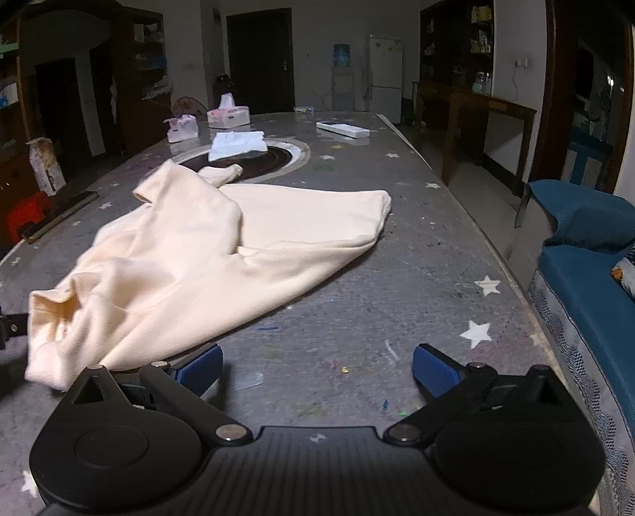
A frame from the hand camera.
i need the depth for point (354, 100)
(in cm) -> 406.6 centimeters
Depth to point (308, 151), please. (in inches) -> 19.6 inches
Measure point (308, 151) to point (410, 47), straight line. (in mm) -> 4724 millimeters
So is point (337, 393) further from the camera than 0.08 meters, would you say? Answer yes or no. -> yes
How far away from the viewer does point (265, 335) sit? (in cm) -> 17.8 centimeters
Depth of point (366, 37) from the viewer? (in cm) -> 339.6 centimeters
